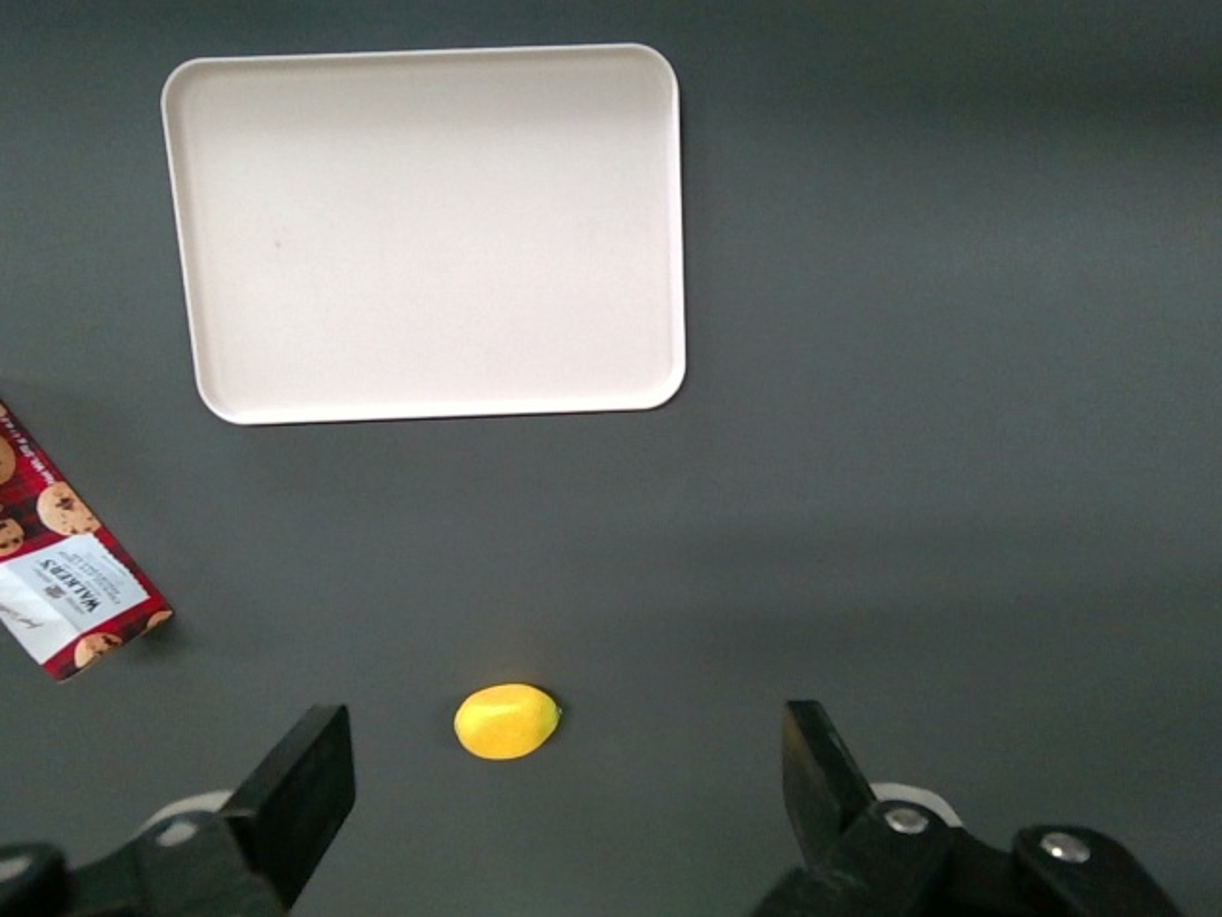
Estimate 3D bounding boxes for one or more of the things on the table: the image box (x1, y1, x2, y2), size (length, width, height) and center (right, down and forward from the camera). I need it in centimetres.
1. yellow lemon: [454, 684, 561, 760], [8.2, 5.2, 3.9], [-8.4, 21.3, 60.5] cm

